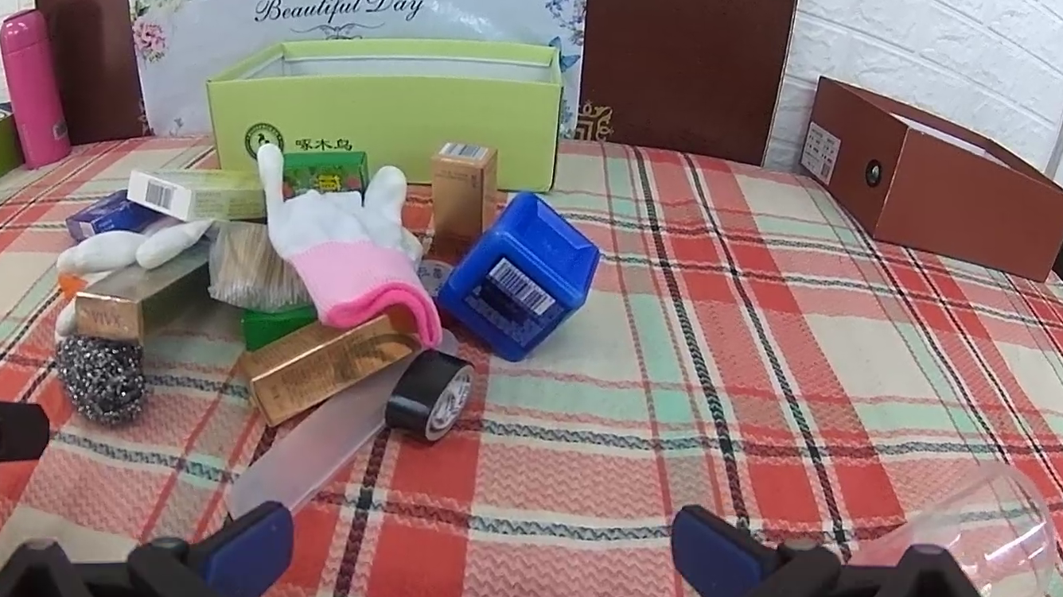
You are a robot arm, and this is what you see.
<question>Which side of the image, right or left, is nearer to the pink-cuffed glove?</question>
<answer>left</answer>
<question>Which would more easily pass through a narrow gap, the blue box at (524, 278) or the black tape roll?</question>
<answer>the black tape roll</answer>
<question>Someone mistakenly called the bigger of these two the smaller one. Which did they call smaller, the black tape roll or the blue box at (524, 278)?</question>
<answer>the blue box</answer>
